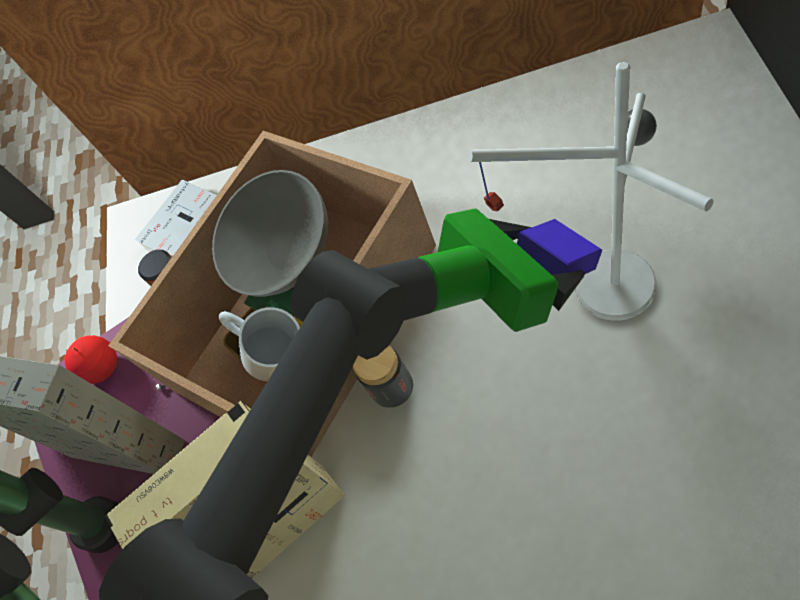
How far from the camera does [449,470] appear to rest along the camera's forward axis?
0.97 meters

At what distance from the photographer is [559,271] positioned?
2.251 ft

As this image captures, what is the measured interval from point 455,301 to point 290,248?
1.459ft

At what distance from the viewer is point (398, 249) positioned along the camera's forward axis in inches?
40.31

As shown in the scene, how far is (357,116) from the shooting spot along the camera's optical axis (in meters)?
1.44

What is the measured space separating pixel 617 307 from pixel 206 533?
2.329 feet

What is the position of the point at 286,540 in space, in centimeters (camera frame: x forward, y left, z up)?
(95.3, 14.7, -31.2)

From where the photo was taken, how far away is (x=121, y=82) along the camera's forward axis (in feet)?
4.16

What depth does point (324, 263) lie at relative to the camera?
0.60 metres

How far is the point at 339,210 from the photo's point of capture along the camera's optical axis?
46.45 inches

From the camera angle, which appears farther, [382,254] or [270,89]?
[270,89]

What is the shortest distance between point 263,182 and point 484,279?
49.1cm

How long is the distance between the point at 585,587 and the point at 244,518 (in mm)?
559

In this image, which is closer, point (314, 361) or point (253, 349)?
point (314, 361)

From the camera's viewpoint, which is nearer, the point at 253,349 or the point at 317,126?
the point at 253,349

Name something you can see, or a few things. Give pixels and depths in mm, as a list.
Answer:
- jar (385, 378): 943 mm
- box (80, 418): 867 mm

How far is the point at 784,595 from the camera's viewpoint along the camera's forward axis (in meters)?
0.81

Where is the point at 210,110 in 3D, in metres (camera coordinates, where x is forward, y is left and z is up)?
(1.357, 0.350, 0.350)
